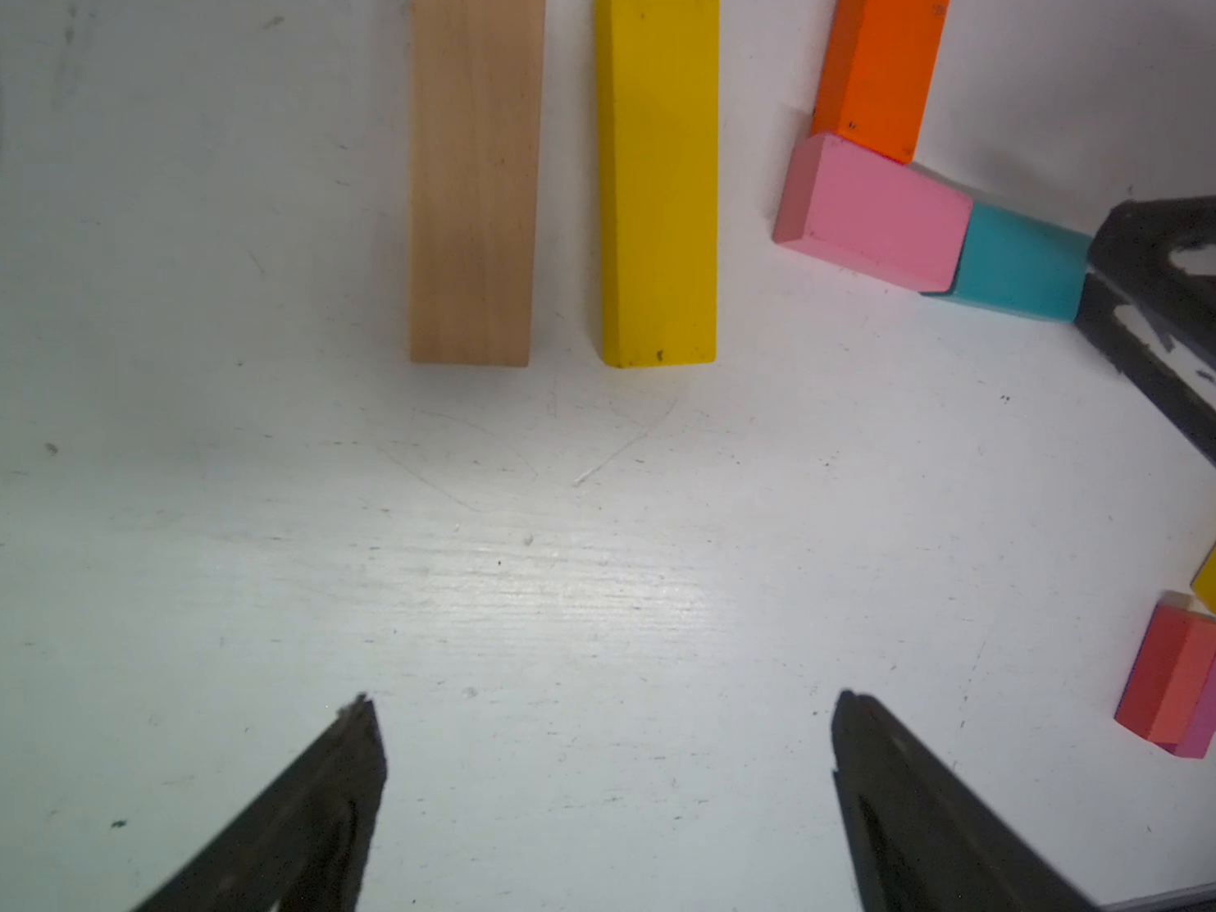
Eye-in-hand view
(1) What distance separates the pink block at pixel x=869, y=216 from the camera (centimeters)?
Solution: 15.6 cm
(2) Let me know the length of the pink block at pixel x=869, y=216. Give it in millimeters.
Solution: 58 mm
